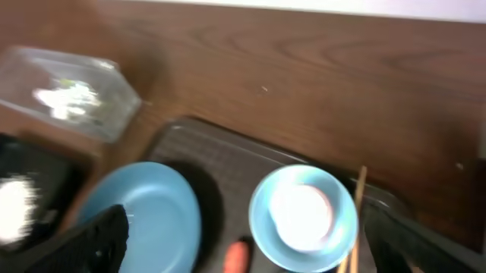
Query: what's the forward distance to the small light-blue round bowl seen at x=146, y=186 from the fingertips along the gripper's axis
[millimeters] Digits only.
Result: 246
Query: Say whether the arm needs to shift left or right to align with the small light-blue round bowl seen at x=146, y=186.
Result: left
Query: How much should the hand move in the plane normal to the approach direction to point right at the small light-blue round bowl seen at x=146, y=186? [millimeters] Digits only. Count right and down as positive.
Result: (-151, 164)
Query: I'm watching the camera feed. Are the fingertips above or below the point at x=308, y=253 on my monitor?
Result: above
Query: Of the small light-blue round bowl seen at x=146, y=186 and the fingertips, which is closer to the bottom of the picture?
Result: the fingertips
